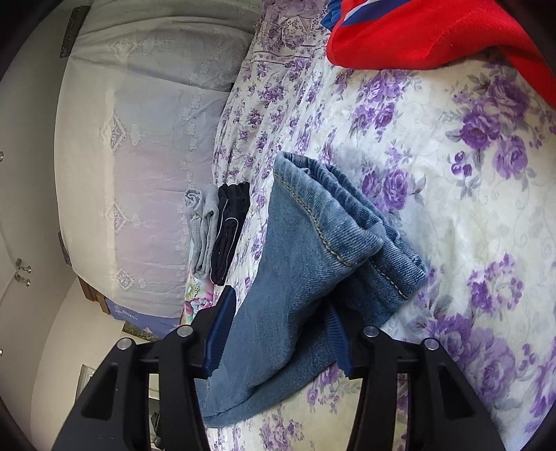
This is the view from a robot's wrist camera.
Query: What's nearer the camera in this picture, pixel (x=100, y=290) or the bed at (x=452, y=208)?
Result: bed at (x=452, y=208)
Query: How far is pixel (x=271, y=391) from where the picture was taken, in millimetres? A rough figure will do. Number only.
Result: 146
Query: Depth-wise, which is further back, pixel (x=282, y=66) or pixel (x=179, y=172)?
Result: pixel (x=179, y=172)
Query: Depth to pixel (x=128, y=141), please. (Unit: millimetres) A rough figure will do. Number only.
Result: 697
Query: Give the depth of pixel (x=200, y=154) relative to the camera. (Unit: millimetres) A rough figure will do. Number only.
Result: 773
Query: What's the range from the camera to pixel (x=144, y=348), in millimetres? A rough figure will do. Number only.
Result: 64
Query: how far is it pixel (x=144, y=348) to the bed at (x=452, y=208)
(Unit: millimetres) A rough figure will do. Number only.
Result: 132
